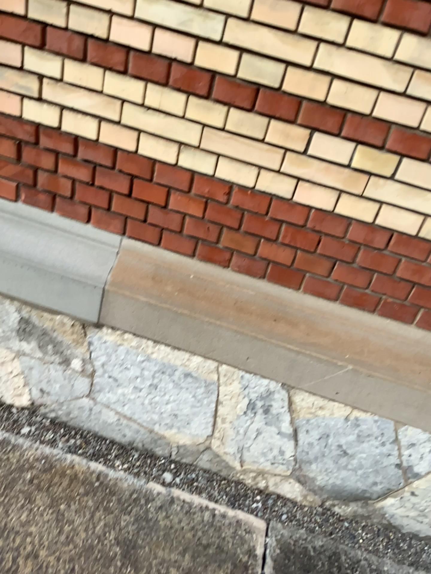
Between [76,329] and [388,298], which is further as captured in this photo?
[76,329]

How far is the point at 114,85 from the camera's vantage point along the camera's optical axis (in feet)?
4.53

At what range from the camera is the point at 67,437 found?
1.87 meters

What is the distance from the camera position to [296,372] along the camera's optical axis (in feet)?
5.21

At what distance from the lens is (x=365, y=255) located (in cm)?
147

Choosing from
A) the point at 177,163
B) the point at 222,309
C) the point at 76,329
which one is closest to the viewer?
the point at 177,163

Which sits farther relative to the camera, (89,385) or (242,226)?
(89,385)

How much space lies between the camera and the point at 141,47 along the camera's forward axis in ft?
4.31

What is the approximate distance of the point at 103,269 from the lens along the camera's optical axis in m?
1.61

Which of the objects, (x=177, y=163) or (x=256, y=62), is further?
(x=177, y=163)

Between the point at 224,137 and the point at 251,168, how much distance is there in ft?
0.40

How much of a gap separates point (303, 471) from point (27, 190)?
143cm

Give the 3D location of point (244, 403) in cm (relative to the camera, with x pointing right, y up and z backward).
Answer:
(11, -44, -170)

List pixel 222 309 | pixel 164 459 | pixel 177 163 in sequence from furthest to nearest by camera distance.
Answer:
pixel 164 459, pixel 222 309, pixel 177 163

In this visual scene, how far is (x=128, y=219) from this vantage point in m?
1.57

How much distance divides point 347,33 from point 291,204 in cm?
47

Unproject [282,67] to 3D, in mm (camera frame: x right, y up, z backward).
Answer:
(183, 574, -1268)

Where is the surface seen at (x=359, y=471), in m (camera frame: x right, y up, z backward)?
(0.53, -0.70, -1.74)

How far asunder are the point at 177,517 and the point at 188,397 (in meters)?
0.43

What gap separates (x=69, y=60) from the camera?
1374 millimetres

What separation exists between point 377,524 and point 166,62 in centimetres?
180

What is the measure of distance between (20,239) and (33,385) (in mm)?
612

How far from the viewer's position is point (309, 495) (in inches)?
72.3
